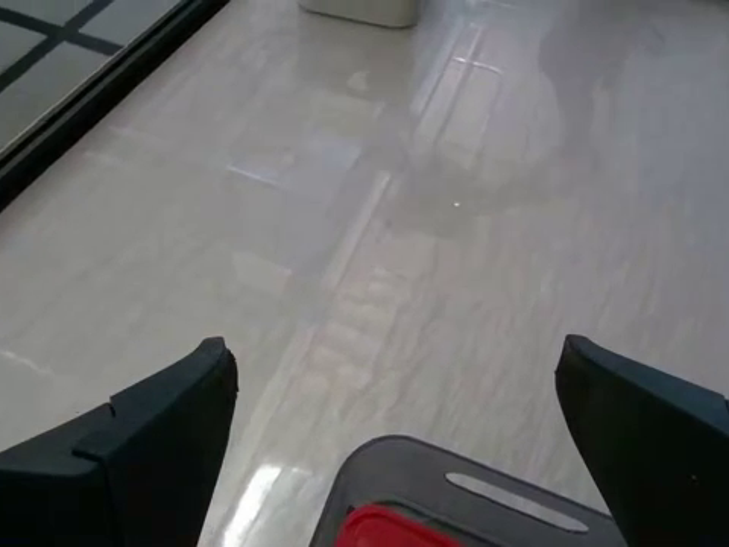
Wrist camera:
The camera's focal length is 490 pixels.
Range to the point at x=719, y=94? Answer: 44.7 cm.
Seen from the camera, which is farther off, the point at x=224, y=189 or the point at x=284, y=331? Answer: The point at x=224, y=189.
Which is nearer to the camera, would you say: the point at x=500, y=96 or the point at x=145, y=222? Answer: The point at x=145, y=222.
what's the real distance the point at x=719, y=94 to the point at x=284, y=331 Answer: 44.0 cm.
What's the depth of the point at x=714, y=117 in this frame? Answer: 43.0 cm.
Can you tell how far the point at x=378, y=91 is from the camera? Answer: 43.0 cm.
